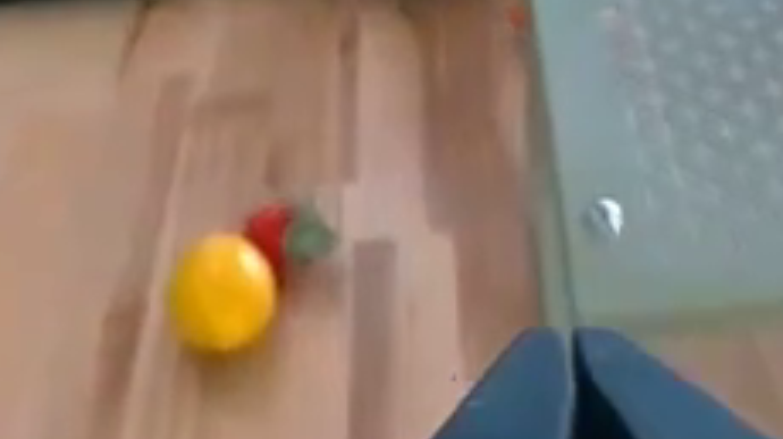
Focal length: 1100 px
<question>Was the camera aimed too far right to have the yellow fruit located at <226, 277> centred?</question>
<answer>yes</answer>
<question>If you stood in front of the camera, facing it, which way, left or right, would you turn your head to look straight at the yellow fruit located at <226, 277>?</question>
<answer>right</answer>
